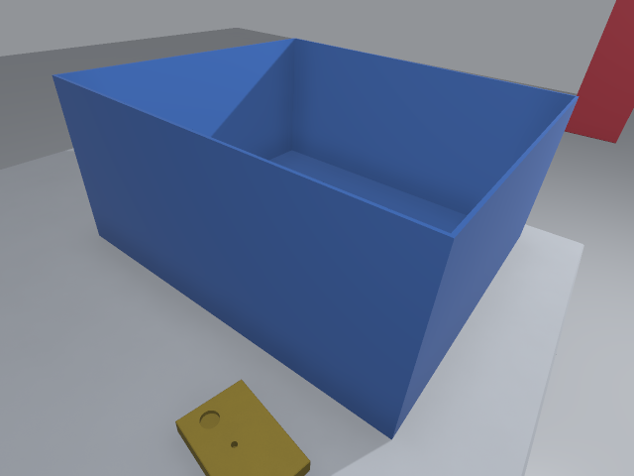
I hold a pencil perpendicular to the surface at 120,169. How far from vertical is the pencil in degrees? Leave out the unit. 90
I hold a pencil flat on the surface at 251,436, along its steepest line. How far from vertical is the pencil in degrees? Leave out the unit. 90
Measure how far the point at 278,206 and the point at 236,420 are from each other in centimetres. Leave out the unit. 14.0
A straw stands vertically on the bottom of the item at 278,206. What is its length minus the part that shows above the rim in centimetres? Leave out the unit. 16.0
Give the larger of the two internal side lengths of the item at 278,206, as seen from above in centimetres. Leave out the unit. 34.8
